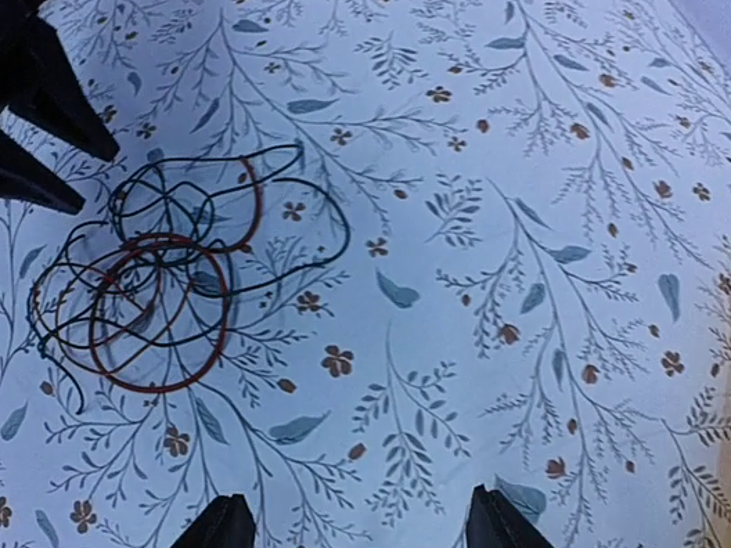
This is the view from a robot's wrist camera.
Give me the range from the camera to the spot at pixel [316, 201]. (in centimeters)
About 28 cm
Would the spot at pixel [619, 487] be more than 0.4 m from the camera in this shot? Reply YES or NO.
NO
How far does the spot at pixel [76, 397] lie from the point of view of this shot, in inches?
About 9 in
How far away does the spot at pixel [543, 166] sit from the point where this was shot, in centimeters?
About 29 cm
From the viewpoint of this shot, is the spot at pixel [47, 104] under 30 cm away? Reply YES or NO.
YES
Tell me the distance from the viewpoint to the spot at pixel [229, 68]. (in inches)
About 13 in
